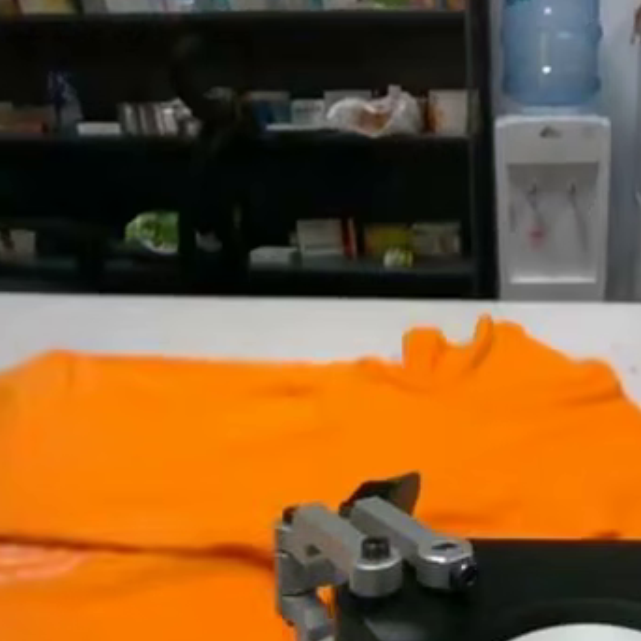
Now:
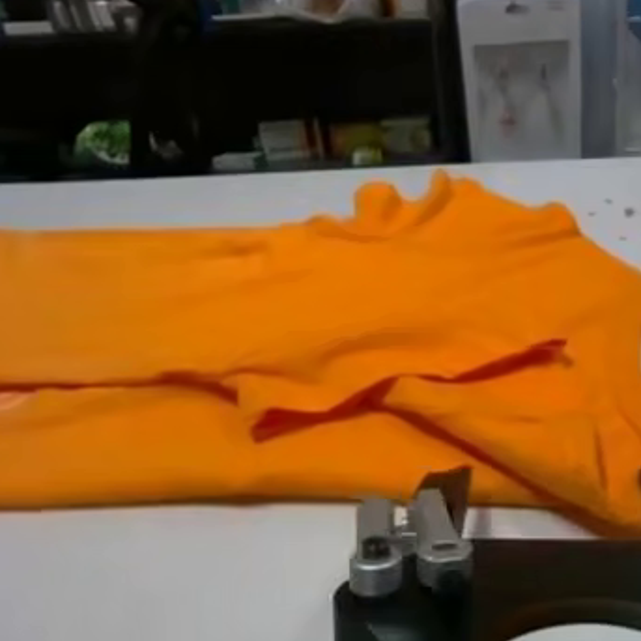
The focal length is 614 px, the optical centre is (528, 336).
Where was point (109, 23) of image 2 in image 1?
[172, 128]
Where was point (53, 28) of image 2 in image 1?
[121, 130]
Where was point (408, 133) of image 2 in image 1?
[438, 237]
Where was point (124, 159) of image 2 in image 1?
[168, 249]
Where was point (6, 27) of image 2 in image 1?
[79, 127]
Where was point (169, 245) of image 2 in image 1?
[221, 381]
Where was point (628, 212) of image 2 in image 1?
out of view
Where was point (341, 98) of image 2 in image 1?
[378, 202]
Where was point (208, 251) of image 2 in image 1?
[259, 390]
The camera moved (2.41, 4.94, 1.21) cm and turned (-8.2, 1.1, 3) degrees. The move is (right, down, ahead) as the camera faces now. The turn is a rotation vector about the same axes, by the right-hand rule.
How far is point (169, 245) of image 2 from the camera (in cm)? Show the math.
In image 1: (221, 381)
Lens distortion: small
With the camera's turn undone = (221, 381) rotated by (8.2, -1.1, -3) degrees = (207, 309)
Shift in y = 309 - 245 = 64 px
Pixels from centre = 309 - 336 = -27 px
Depth = (focal length * move down - pixels from centre * move ahead) / shift = (614 * 4.94 - (-27) * 1.21) / 64 = (3033.16 - (-32.67)) / 64 = 3065.83 / 64 = 47.9 cm
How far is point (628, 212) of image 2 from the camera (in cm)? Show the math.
In image 1: out of view, so can't triangulate
Depth ≈ 48.6 cm
